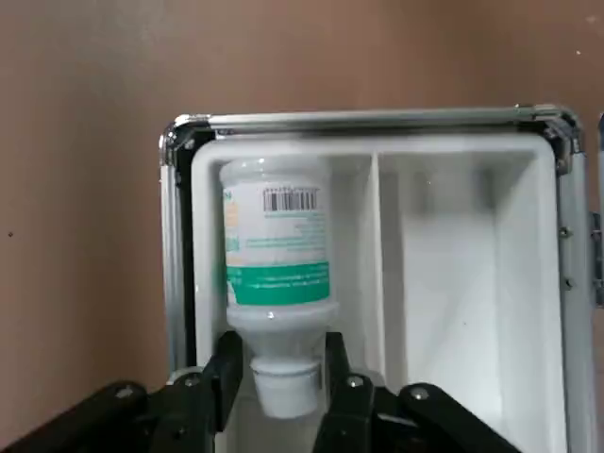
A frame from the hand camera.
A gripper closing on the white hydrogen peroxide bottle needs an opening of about 4 centimetres.
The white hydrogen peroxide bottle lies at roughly 13 centimetres from the camera.
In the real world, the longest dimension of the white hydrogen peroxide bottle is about 10 centimetres.
